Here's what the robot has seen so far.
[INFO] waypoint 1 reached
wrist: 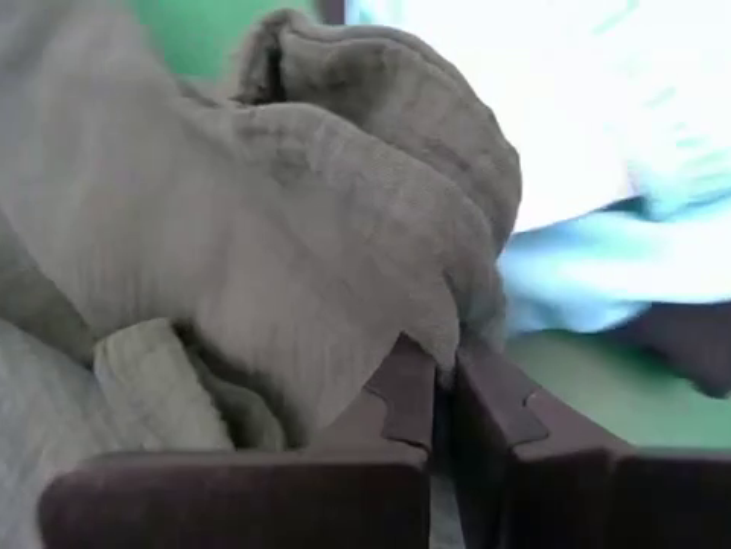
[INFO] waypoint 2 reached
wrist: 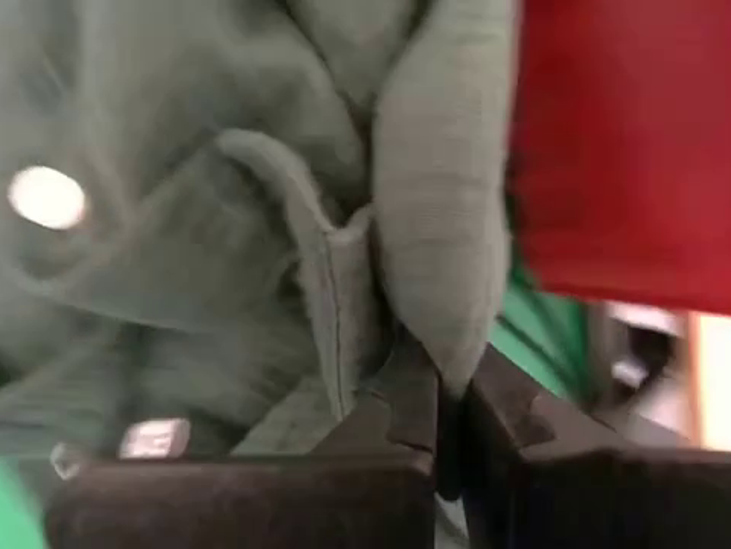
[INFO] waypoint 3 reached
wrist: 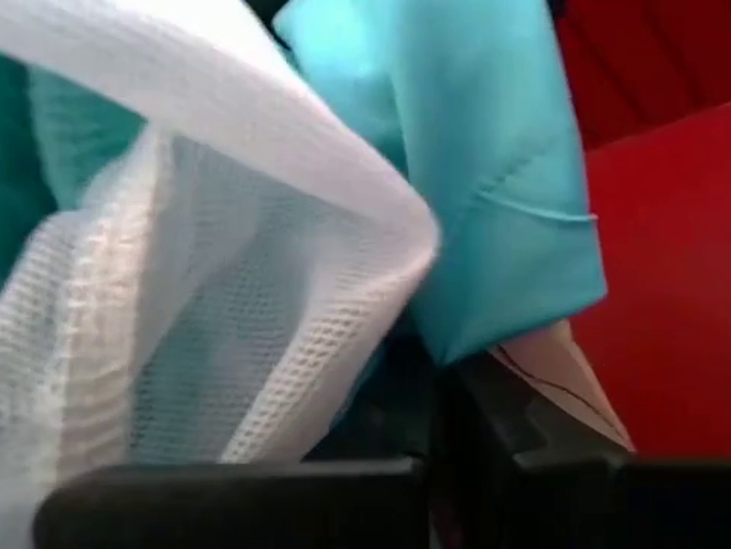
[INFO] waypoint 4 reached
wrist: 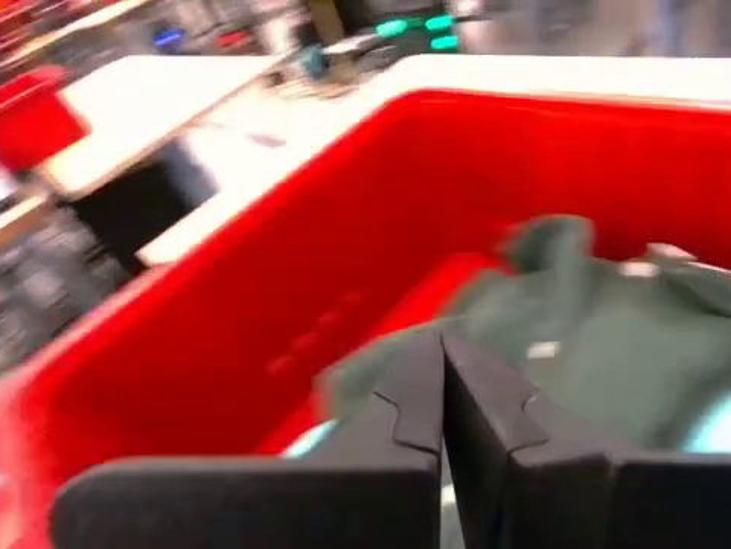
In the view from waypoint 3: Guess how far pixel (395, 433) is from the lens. 6.1 cm
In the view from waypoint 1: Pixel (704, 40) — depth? 13.2 cm
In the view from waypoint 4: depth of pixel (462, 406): 7.7 cm
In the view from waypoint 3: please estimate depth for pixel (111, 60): 6.4 cm
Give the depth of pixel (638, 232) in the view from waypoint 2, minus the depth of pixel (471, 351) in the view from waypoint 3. 12.1 cm
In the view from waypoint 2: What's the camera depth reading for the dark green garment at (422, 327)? 9.7 cm
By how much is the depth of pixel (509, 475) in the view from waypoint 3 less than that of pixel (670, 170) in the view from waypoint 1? 7.4 cm
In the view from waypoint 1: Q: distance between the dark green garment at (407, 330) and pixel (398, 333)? 0.3 cm
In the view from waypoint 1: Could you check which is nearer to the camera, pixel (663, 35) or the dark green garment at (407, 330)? the dark green garment at (407, 330)
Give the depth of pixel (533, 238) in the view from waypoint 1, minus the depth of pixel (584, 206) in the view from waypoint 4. -21.5 cm
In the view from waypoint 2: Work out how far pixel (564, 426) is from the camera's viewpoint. 6.2 cm
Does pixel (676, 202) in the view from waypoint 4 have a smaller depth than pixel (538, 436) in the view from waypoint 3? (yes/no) no
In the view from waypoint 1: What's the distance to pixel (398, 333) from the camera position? 10.1 cm
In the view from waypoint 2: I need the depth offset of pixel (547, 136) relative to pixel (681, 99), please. 6.7 cm
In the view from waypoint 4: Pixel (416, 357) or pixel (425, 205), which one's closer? pixel (416, 357)
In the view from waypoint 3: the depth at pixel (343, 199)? 6.9 cm
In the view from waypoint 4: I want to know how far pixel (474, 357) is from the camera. 8.7 cm
